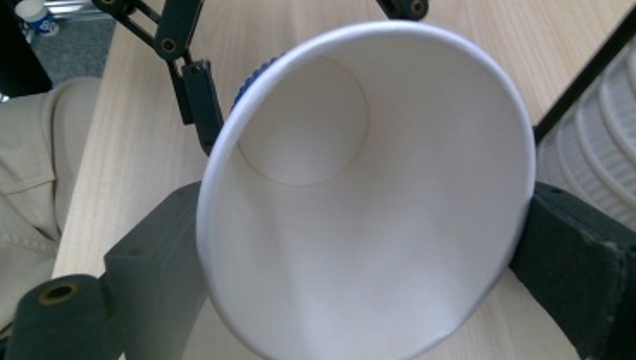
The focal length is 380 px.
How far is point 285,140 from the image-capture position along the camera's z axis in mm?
148

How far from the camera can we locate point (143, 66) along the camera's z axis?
0.263 metres

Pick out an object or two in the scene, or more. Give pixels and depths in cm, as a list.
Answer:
- beige trouser leg (6,169): 28.5 cm

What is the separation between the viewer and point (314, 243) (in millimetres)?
115

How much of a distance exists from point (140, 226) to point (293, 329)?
4.0cm

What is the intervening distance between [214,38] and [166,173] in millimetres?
115

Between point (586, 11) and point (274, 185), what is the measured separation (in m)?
0.286

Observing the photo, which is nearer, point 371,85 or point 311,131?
point 371,85

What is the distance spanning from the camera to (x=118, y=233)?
0.206m

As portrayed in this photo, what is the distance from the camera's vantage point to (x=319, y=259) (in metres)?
0.108

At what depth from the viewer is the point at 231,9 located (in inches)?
11.45

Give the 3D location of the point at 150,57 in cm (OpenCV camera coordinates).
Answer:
(-11.8, -8.7, 26.7)

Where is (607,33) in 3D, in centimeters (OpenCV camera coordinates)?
(21.2, -10.7, 26.6)

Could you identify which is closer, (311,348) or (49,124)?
(311,348)

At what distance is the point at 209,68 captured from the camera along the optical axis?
0.138 meters

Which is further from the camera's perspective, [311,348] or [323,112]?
[323,112]

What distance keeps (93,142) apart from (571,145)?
0.257 metres

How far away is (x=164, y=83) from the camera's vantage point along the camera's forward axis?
0.255 metres
